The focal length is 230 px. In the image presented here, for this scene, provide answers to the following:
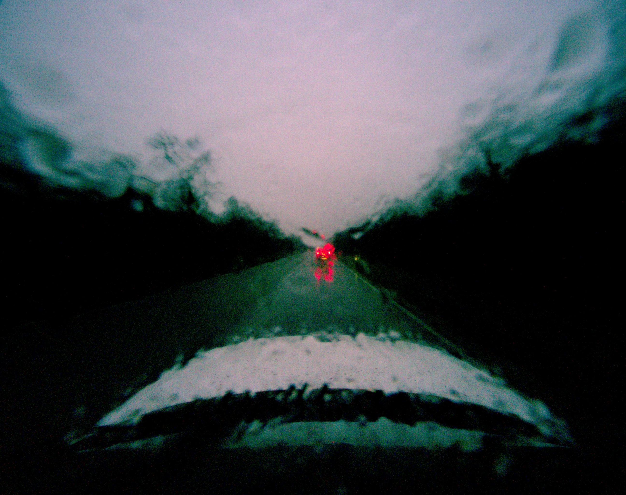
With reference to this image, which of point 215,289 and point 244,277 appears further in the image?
point 244,277

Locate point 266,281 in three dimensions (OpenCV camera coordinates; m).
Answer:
(-2.35, 1.60, 10.74)

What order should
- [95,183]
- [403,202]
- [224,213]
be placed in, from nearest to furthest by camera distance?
[95,183] → [403,202] → [224,213]

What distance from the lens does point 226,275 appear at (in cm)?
1339

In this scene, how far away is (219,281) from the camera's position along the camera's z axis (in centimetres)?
1083

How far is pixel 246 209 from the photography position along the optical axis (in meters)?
35.9

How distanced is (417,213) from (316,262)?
10170 millimetres

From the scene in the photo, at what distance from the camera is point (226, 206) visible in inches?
1378

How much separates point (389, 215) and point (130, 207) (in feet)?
70.8

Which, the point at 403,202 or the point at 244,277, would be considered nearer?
the point at 244,277

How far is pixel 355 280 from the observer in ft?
61.4

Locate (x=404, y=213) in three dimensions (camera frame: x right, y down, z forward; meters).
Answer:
(7.26, -2.67, 19.40)

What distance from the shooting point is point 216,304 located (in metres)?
6.38

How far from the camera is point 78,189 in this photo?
446 inches

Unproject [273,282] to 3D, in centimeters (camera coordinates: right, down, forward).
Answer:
(-195, 159, 1035)

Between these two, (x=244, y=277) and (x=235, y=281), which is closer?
(x=235, y=281)

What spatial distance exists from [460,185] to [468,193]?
0.62 m

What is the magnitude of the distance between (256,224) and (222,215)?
368 inches

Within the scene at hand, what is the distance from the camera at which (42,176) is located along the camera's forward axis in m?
9.10

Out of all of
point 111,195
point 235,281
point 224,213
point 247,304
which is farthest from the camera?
point 224,213

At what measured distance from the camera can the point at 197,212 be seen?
69.7ft

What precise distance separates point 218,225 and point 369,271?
1965cm

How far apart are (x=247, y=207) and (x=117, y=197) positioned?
23.4 metres
